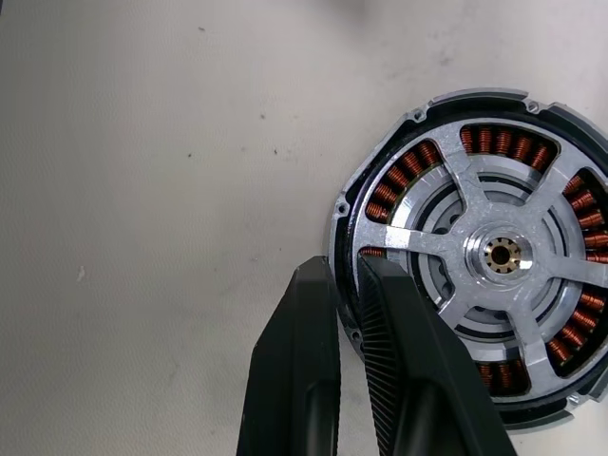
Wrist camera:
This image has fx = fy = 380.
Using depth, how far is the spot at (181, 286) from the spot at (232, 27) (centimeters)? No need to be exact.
roughly 8 cm
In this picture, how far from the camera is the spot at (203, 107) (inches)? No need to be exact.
Close to 5 in.
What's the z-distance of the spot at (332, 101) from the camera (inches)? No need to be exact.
It's roughly 5 in from the lens.
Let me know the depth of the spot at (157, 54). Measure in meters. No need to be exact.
0.11 m.
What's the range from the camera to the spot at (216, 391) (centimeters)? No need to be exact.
I'd say 11 cm.
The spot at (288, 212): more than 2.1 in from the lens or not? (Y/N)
Y
